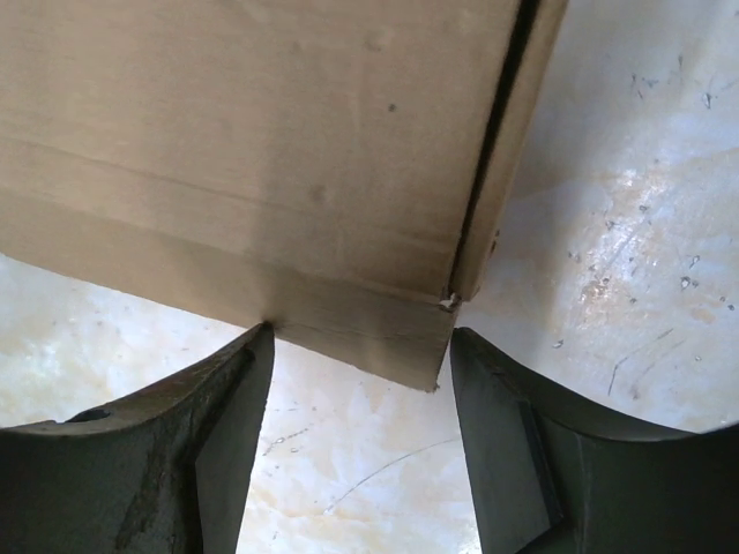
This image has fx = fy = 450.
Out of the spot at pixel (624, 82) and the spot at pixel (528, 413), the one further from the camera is the spot at pixel (624, 82).
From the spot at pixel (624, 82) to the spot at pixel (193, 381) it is 14 cm.
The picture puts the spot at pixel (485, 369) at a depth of 11 cm.
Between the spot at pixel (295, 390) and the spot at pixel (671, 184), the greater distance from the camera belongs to the spot at pixel (295, 390).
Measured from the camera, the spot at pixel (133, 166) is 12 cm away.
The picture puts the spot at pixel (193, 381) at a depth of 10 cm.
